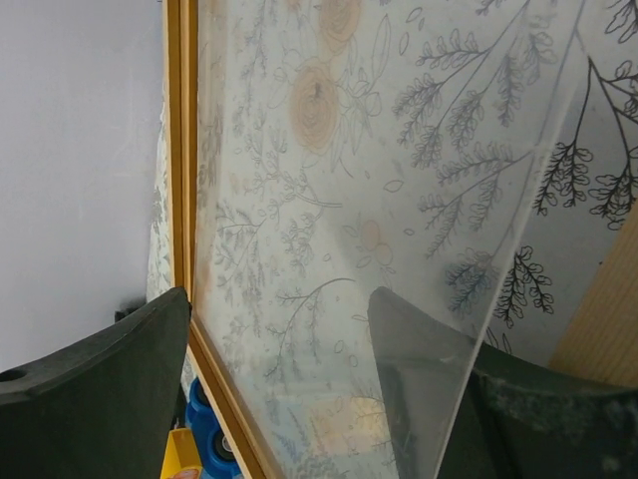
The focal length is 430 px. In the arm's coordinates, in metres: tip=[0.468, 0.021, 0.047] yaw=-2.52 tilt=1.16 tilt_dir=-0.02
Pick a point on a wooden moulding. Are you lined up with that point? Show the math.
Wooden moulding: pixel (630, 338)
Spot straight below the gripper: (380, 274)
Gap right in the picture ≈ 0.090 m
Gap up in the picture ≈ 0.021 m (measured in the arm's xy plane; from this camera angle, the point appears below the landing spot)
Picture right, in the arm's axes = (cos(yaw), sin(yaw)) = (cos(-2.52), sin(-2.52)) = (-0.813, -0.582)
Picture up, in the arm's axes = (-sin(yaw), cos(yaw)) = (0.582, -0.813)
Move = gap right * picture right + gap up * picture up = 0.090 * (-0.813, -0.582) + 0.021 * (0.582, -0.813) = (-0.061, -0.069) m
Goal = tip + move = (0.468, 0.021) + (-0.061, -0.069) = (0.407, -0.048) m
Distance to move = sqrt((-0.061)^2 + (-0.069)^2) = 0.092 m
Lined up (within 0.02 m)? 0.092 >= 0.02, so no
